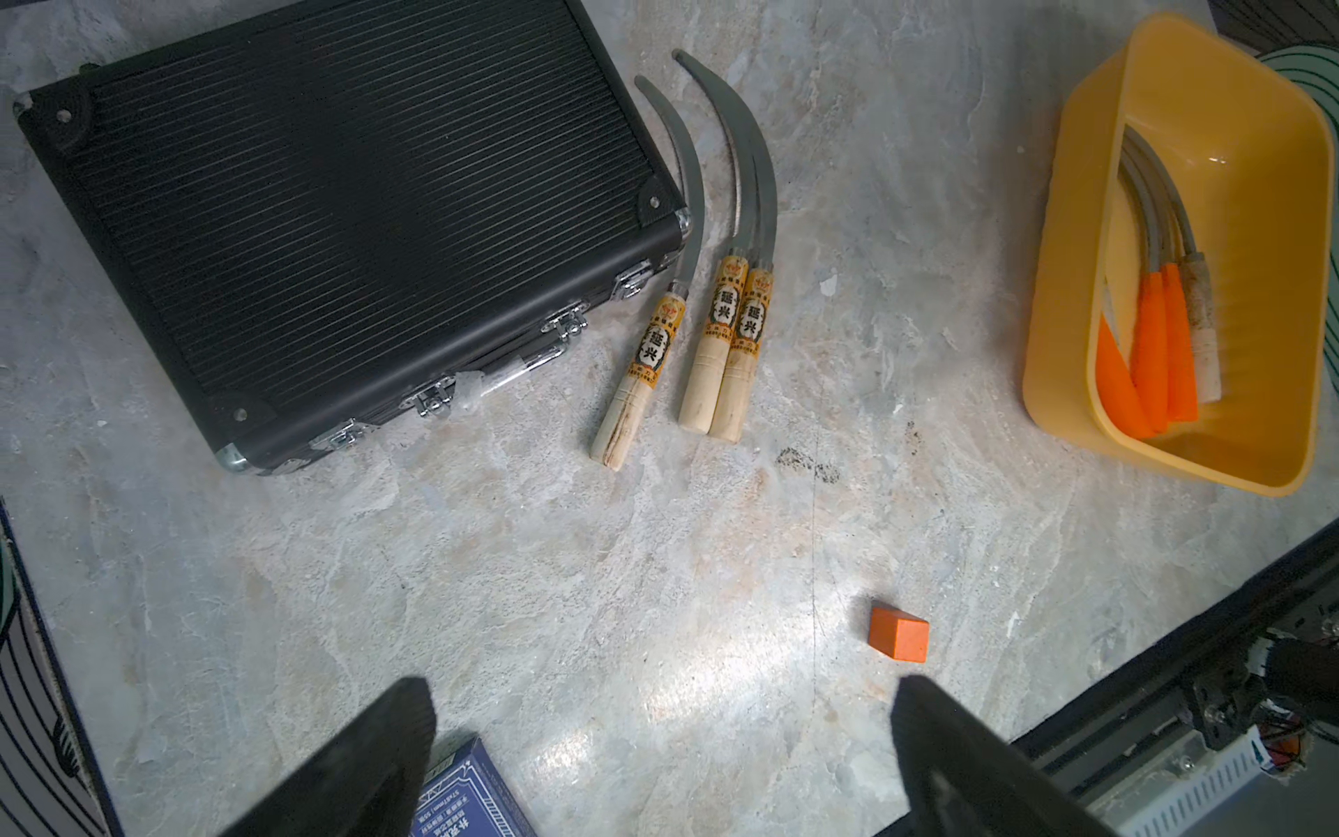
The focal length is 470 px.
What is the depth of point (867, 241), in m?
0.402
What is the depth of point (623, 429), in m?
0.324
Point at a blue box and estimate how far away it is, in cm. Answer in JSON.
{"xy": [467, 806], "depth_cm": 29.4}
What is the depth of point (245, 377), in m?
0.244
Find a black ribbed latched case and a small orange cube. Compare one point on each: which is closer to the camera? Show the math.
Black ribbed latched case: at (356, 187), depth ≈ 26.2 cm
Small orange cube: at (899, 635), depth ≈ 35.5 cm
Compare the depths: 26.2 < 35.5
Closer to the camera: black ribbed latched case
